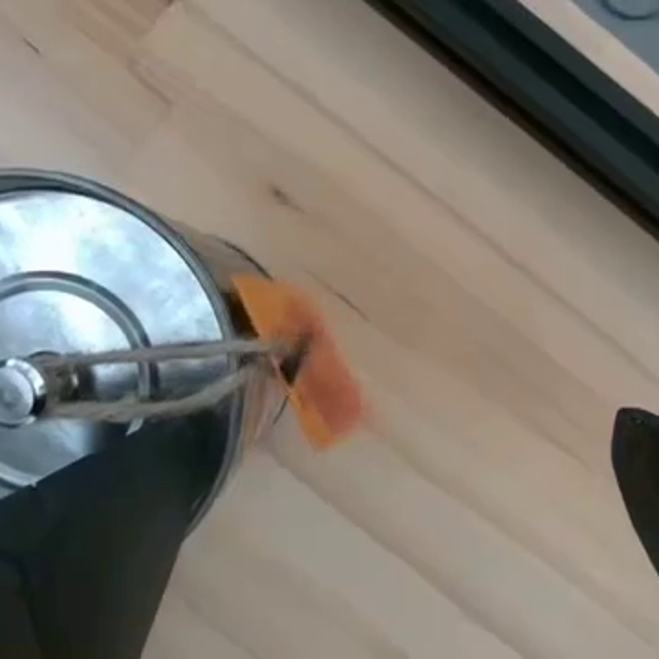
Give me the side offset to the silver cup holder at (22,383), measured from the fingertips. Left by 6.7 cm
